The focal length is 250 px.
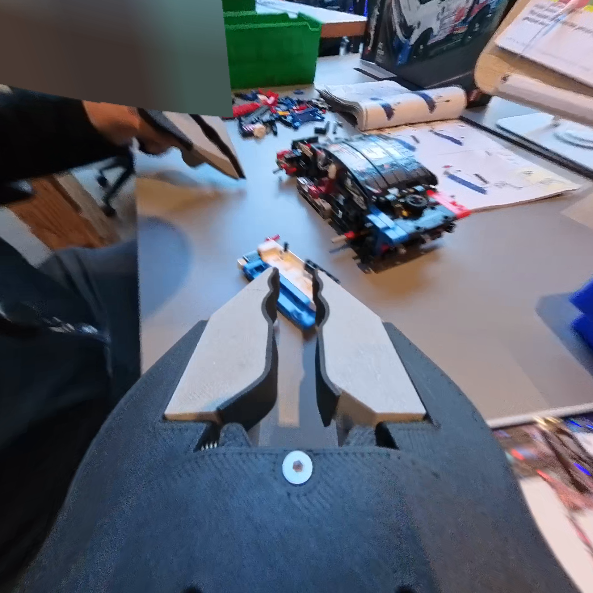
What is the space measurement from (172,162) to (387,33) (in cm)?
69.5

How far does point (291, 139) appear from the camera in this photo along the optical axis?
1.408 ft

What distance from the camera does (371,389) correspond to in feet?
0.228

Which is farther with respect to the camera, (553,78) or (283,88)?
(283,88)

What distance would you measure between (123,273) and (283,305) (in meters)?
0.309

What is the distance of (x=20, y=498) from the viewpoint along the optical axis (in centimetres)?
17.4

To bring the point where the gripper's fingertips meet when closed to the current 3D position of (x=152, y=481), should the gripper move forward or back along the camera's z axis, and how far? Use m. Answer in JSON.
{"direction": "back", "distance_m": 0.105}

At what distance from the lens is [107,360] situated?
26.1 centimetres

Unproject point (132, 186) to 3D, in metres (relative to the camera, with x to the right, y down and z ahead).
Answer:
(-1.057, -0.706, 1.599)

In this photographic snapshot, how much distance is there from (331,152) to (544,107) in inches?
13.63

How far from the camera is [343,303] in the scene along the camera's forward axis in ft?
0.346

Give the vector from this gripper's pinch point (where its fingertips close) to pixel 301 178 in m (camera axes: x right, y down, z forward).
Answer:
(0.007, -0.136, 0.165)

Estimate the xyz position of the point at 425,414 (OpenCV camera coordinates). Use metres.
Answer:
(0.033, 0.030, 0.064)

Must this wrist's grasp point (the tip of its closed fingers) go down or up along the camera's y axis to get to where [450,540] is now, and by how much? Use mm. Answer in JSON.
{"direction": "down", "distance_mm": 54}

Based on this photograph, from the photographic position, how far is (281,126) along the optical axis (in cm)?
46.3

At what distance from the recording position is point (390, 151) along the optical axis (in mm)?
249

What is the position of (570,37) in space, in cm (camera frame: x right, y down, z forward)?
(35.9, -33.9, 32.6)

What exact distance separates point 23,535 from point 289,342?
9.23 inches

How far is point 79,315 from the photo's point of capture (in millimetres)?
269

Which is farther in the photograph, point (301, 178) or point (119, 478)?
point (301, 178)

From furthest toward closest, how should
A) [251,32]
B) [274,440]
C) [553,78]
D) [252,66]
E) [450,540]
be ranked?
1. [252,66]
2. [251,32]
3. [553,78]
4. [274,440]
5. [450,540]

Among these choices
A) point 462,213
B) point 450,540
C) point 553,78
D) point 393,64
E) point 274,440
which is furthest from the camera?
point 393,64

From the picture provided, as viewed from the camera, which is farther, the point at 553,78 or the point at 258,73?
the point at 258,73

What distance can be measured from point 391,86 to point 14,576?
90.5 centimetres

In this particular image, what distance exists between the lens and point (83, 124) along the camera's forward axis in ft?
0.993

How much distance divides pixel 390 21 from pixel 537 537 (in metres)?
0.967

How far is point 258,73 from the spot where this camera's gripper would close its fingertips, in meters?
0.663
